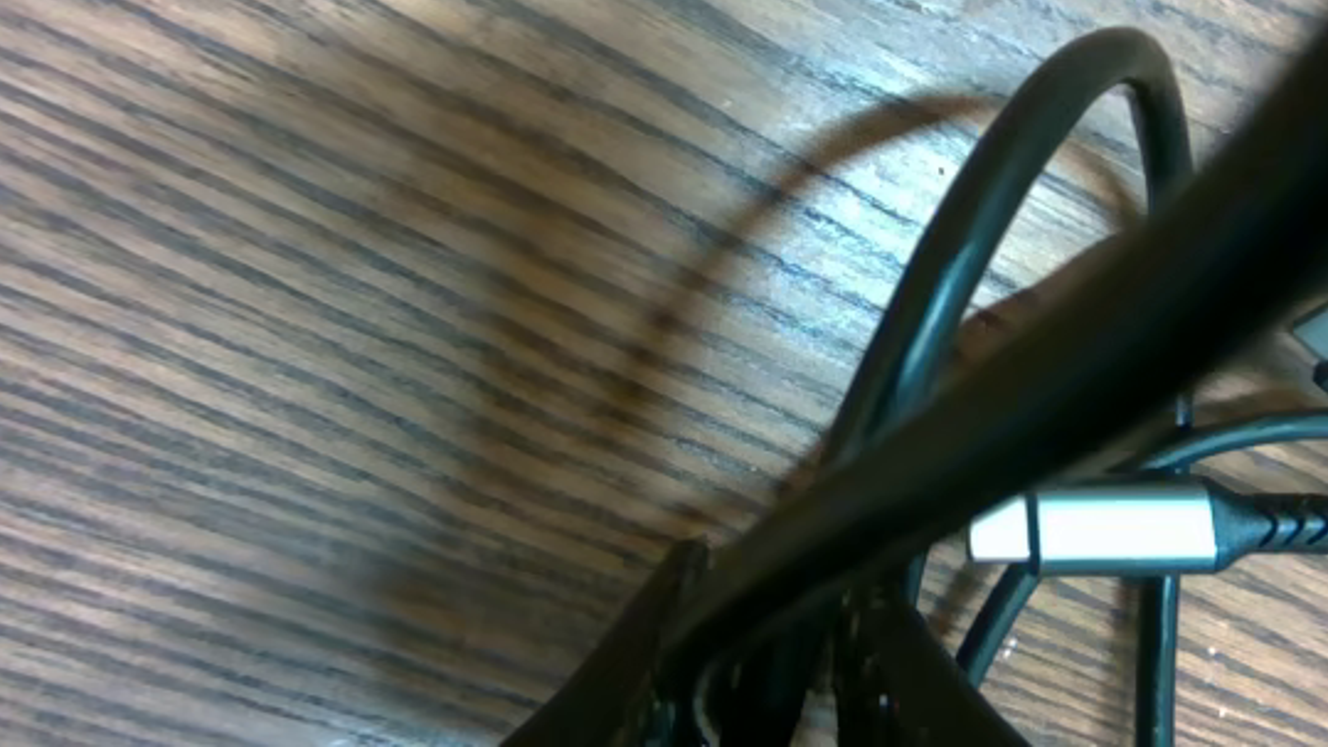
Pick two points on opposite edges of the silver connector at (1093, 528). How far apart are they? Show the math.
True size ≈ 1.1 cm
Edges: (1093, 486), (1093, 573)
Size in the image = 573 - 486 = 87 px
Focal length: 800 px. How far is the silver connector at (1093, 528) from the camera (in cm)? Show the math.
Depth = focal length × true size / size in the image = 800 × 1.1 / 87 = 10.1 cm
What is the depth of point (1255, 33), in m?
0.105
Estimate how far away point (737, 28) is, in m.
0.094
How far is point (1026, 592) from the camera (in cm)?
10.3
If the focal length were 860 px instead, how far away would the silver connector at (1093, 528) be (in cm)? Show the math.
Depth = focal length × true size / size in the image = 860 × 1.1 / 87 = 10.9 cm
